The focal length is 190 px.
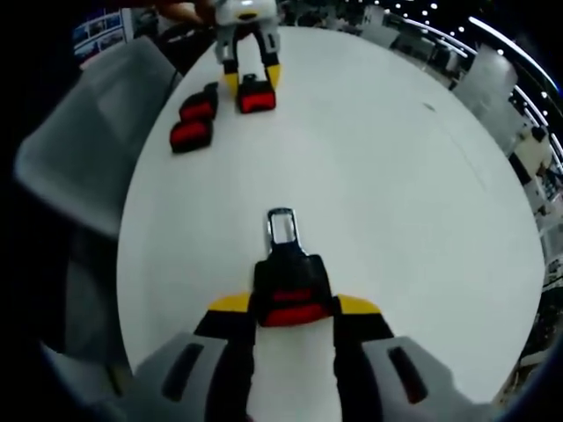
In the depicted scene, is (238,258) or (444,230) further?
(444,230)

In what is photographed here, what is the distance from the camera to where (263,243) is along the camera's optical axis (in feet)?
0.509

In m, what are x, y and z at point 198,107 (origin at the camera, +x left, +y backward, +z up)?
(0.115, -0.192, 0.141)

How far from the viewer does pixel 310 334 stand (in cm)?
12.4

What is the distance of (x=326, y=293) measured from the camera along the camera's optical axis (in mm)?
115

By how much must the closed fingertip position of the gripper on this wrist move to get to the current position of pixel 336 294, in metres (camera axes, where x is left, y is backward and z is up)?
(-0.036, -0.014, -0.002)

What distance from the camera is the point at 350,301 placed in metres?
0.095

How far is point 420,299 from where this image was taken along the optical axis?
135 millimetres

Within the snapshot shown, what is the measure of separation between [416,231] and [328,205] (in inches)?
4.10

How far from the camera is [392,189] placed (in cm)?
18.8

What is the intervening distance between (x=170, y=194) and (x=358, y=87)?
39.6 centimetres

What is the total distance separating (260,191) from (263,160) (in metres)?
0.040

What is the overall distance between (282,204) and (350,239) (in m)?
0.070

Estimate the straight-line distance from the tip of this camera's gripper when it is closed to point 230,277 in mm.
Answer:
54

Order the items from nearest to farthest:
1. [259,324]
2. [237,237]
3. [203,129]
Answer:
[259,324] < [237,237] < [203,129]

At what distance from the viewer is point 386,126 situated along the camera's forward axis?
0.244 meters

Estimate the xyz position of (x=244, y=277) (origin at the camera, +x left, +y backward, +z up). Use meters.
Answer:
(0.035, -0.142, -0.049)

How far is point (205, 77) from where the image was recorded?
309mm

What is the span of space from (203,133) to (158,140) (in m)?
0.103

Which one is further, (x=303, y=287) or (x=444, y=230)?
(x=444, y=230)

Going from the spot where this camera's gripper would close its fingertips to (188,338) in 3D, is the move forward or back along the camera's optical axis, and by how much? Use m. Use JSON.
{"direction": "back", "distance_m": 0.070}

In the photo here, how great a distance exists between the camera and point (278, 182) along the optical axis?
0.599 ft

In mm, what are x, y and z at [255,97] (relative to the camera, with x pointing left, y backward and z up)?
(42, -208, 157)

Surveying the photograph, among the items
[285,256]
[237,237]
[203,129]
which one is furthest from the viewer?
[203,129]

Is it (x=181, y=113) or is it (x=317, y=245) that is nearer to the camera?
(x=317, y=245)

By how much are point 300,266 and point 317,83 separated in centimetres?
34.4

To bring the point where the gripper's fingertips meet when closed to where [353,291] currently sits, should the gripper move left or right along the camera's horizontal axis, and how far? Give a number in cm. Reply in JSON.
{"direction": "right", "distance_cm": 5.1}
